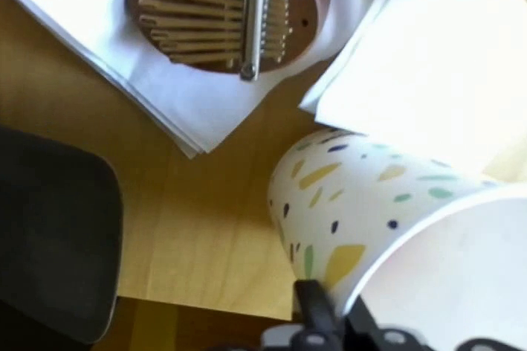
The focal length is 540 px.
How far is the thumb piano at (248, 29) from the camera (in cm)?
19.2
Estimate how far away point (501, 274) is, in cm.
19.4
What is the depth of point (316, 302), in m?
0.148
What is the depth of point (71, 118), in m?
0.236
